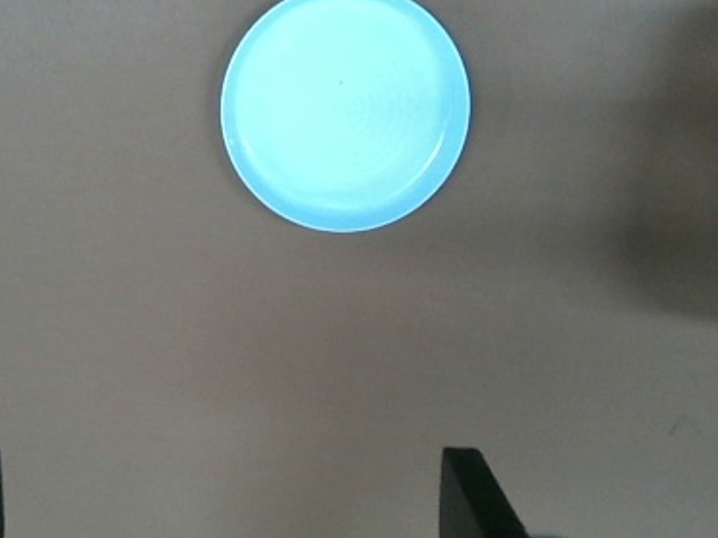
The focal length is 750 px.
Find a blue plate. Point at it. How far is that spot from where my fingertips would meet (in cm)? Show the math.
Where the fingertips would meet: pixel (220, 489), depth ≈ 16.4 cm
Blue plate: pixel (344, 85), depth ≈ 56.4 cm
Ahead = object depth - fingertip depth = 56.4 - 16.4 = 40.0 cm
Right of the fingertips ≈ 6.9 cm
Down from the fingertips ≈ -15.5 cm
Straight-line distance = √(ahead² + right² + down²) = √(40.0² + 6.9² + (-15.5)²) = 43.4 cm
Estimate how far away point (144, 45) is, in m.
0.565
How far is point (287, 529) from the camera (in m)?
0.663
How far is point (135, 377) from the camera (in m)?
0.632
